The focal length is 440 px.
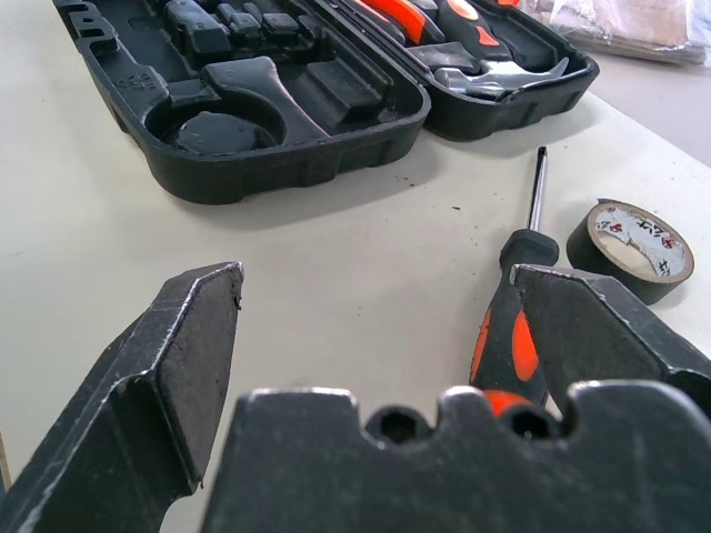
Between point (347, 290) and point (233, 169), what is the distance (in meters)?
0.065

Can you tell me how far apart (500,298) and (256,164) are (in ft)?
0.347

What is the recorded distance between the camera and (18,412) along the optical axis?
0.381ft

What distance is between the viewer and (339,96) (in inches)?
9.46

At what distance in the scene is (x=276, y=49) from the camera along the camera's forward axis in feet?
0.868

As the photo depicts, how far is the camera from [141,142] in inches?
6.88

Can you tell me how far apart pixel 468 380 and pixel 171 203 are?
13.3 centimetres

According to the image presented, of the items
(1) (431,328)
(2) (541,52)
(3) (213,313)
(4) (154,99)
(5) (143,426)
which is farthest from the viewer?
(2) (541,52)

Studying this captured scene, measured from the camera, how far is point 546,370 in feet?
0.298

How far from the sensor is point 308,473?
0.047 metres

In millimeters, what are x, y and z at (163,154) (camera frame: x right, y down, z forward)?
(-72, -43, 168)

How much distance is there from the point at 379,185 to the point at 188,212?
3.45 inches

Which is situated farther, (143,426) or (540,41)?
(540,41)

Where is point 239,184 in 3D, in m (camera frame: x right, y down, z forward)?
(-0.045, -0.033, 0.180)

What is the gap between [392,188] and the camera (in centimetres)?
21.0

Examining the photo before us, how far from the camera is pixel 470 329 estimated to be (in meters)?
0.164

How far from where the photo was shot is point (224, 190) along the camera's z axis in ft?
0.590

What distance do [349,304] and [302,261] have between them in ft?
0.085

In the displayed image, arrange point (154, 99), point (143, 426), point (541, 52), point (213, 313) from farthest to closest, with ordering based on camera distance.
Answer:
point (541, 52), point (154, 99), point (213, 313), point (143, 426)

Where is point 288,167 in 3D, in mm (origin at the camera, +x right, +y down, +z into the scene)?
(-26, -41, 184)

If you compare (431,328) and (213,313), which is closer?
(213,313)

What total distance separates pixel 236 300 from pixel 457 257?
0.370 ft

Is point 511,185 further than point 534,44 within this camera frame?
No
